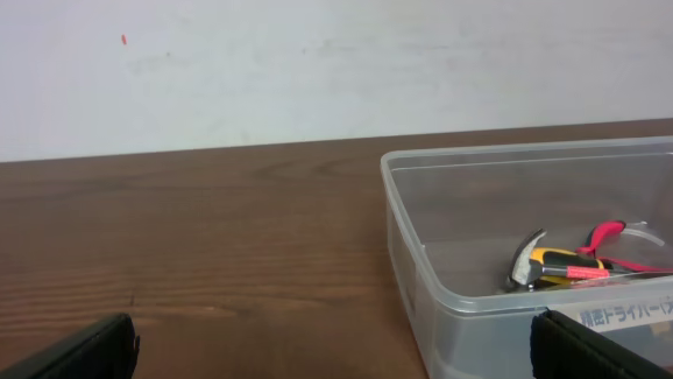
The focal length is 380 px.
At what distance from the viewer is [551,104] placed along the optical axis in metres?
0.613

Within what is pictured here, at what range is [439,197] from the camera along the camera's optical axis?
358 mm

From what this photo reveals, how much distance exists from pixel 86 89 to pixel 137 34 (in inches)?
4.48

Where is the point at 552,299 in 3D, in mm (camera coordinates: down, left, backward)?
(61, -121, -206)

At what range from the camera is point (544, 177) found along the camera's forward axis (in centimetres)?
36.3

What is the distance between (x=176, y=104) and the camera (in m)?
0.562

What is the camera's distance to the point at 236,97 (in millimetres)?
563

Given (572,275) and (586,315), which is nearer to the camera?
(586,315)

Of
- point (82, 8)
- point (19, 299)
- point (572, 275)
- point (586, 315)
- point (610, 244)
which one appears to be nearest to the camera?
point (586, 315)

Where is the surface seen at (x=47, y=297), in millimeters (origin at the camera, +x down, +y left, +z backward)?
(96, 257, -337)

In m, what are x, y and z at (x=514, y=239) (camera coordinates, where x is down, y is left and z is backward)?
(0.053, -0.188, -0.393)

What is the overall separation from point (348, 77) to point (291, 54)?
88 millimetres

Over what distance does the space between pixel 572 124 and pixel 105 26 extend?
728 mm

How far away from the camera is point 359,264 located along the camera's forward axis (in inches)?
14.37

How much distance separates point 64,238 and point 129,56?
262 mm

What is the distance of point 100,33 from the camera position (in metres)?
0.510

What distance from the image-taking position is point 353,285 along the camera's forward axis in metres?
0.340

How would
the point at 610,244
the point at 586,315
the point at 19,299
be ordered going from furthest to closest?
the point at 610,244 > the point at 19,299 > the point at 586,315

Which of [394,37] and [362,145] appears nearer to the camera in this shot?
[394,37]

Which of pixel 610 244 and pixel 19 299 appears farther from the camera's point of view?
pixel 610 244

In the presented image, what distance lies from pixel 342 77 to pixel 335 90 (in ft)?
0.071

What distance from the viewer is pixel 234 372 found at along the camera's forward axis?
0.882 ft

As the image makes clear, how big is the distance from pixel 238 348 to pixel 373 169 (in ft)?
1.024
